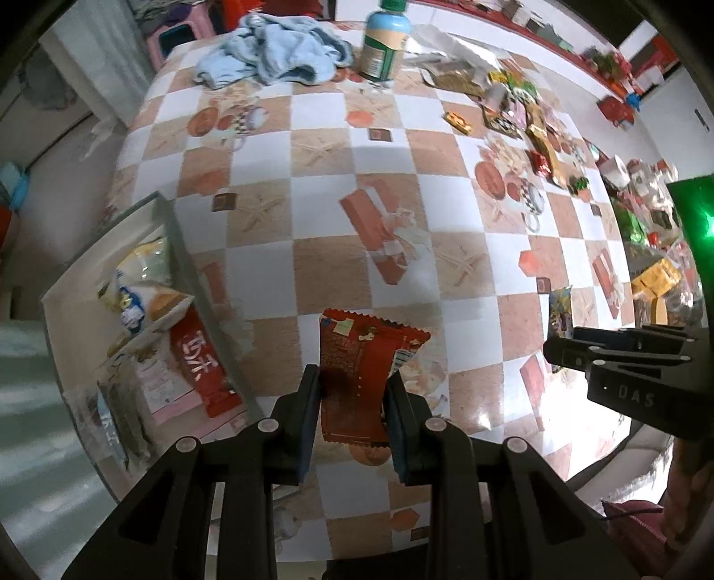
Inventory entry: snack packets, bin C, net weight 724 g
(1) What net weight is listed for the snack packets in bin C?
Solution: 724 g
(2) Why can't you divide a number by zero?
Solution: No number multiplied by zero gives a nonzero result, and for zero itself any number would work, so there's no single valid answer.
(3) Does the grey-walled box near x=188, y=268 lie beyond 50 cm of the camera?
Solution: no
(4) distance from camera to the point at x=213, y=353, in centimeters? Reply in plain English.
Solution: The range from the camera to the point at x=213, y=353 is 19.7 cm.
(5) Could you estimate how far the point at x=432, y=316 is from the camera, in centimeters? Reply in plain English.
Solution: The point at x=432, y=316 appears at a camera distance of 23.5 cm.
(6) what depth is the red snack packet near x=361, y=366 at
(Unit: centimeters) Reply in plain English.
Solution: The camera sees the red snack packet near x=361, y=366 at a depth of 10.2 cm.
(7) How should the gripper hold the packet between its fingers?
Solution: Gently, without crushing the contents
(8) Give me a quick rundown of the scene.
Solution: A gripper is holding a red packet above a table with a checkered, sea-themed cover. An open container of wrapped items sits on the left, and more small packets are scattered on the right. A bottle and a crumpled cloth are at the far end, with a second gripper at the right edge.
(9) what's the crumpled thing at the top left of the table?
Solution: A light blue cloth
